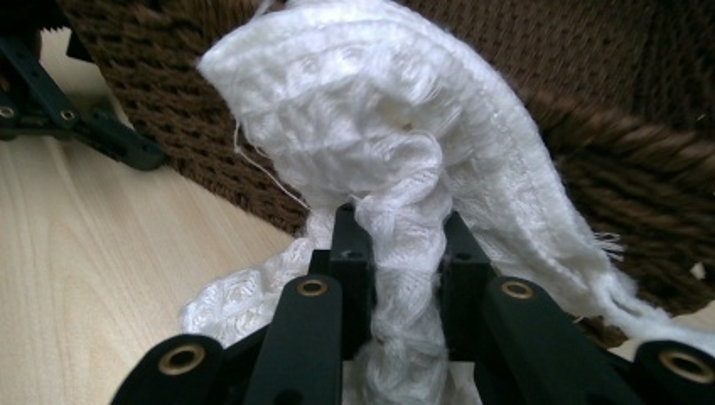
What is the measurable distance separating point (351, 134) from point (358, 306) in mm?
37

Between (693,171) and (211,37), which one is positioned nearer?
(693,171)

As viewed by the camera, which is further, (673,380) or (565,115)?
(565,115)

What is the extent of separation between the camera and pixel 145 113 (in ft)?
0.620

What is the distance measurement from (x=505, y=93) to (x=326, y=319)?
56mm

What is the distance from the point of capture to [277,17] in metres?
0.078

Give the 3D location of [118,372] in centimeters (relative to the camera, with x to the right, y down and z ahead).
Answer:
(-10.3, 7.3, 15.7)

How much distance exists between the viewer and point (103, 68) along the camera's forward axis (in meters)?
0.176

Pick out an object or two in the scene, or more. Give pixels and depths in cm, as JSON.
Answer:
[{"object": "basket wall", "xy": [633, 169], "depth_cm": 8.3}, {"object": "cloth", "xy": [380, 110], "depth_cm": 7.8}]

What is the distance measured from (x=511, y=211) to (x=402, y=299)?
0.108ft

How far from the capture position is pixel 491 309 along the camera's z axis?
65 mm

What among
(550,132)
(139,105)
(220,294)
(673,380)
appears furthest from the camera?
(139,105)

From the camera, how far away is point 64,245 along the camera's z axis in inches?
7.55

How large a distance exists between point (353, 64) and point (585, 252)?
6.6cm

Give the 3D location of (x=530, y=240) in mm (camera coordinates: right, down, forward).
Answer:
(40, 9, 85)

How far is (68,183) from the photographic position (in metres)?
0.216

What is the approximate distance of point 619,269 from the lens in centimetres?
8.7

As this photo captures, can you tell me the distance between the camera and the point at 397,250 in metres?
0.081
